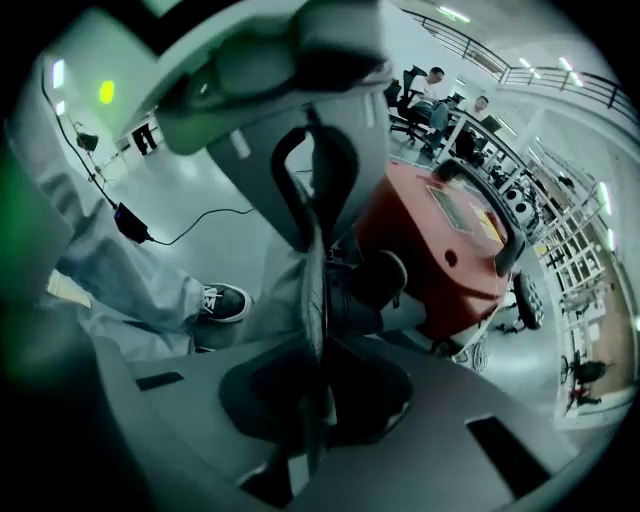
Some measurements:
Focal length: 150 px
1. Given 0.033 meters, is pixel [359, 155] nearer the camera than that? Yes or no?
no
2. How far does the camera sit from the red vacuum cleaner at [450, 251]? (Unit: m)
0.081 meters
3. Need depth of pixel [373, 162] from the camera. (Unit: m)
0.071 meters
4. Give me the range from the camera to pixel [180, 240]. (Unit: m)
0.587 meters
